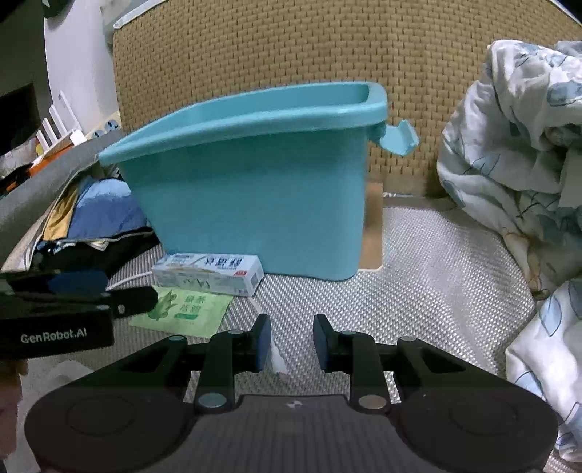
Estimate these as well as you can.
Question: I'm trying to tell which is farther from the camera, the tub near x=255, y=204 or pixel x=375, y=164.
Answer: Pixel x=375, y=164

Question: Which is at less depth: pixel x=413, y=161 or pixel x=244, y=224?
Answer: Pixel x=244, y=224

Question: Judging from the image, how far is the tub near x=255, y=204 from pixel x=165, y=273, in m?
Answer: 0.131 m

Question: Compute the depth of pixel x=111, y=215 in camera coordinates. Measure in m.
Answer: 0.332 m

